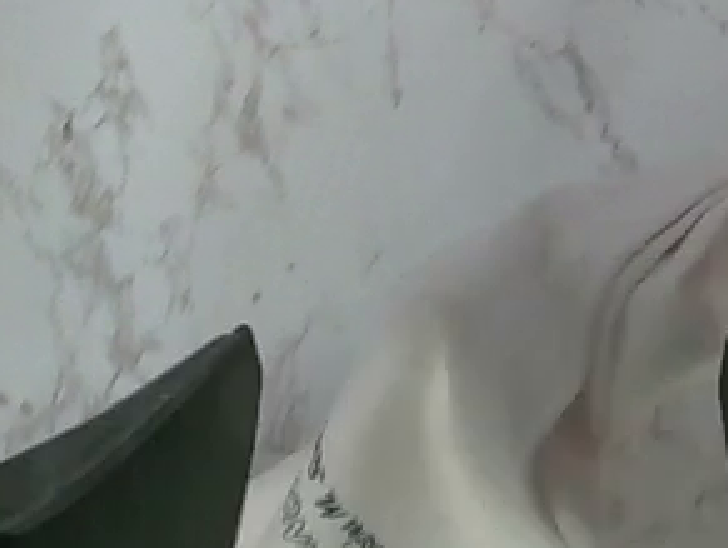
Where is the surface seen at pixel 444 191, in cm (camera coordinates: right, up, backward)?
(3.1, 3.1, -36.8)

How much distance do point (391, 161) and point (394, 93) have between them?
0.086 feet

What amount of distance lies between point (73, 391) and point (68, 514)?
411 mm

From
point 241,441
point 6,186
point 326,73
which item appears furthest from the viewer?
point 6,186

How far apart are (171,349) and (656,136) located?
0.777ft

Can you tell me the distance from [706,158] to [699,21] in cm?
4.6

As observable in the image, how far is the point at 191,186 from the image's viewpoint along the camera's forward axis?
1.440 feet

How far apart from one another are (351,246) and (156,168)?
110 millimetres

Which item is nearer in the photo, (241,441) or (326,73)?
(241,441)

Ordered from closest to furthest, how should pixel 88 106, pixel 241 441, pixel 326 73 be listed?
pixel 241 441 < pixel 326 73 < pixel 88 106

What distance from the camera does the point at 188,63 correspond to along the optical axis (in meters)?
0.437

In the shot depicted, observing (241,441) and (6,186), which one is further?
(6,186)

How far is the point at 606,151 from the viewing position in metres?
0.331

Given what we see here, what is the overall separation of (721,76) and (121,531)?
0.868 ft

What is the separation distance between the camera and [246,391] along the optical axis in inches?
5.85

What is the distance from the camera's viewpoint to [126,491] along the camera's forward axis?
103 mm

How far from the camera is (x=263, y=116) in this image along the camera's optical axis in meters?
0.415

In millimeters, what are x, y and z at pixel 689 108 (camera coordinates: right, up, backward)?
(109, 55, -314)

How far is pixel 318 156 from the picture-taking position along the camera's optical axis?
400mm

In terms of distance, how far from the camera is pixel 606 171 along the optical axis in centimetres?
33.2

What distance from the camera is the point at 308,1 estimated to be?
1.312 feet

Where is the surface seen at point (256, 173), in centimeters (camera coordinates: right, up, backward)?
(-4.4, 4.2, -41.9)
